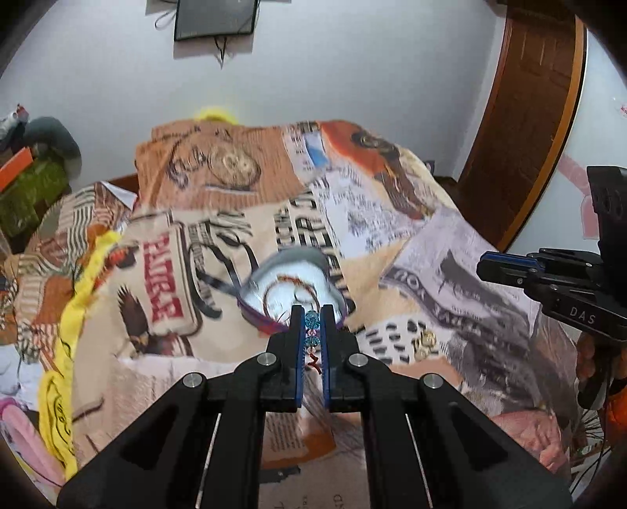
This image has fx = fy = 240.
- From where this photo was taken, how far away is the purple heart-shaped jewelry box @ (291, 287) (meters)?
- 0.238 meters.
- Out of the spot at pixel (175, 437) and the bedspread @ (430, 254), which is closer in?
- That would be the spot at pixel (175, 437).
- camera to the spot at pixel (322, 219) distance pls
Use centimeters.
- Maybe 35.0 centimeters.
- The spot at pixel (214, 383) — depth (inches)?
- The depth is 2.7 inches.
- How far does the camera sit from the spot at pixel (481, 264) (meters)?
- The depth is 0.156 meters.
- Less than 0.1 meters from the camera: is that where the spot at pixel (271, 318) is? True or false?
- False.
